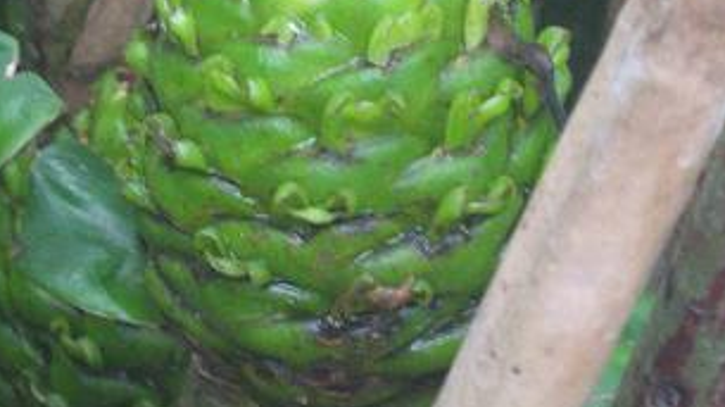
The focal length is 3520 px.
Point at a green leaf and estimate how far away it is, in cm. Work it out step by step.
Location: (84, 234)
Opposite edges: (48, 146), (120, 320)
Span in pixels = sqrt((120 - 48)^2 + (320 - 146)^2) = 188 px
Actual span ≈ 4.5 cm
Distance = focal length * actual span / span in pixels = 3520 * 4.5 / 188 = 84.3 cm
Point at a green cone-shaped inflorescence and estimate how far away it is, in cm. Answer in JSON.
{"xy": [329, 151], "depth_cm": 73.0}
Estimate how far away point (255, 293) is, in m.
0.748
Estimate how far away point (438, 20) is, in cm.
73.1
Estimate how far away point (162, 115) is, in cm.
75.4
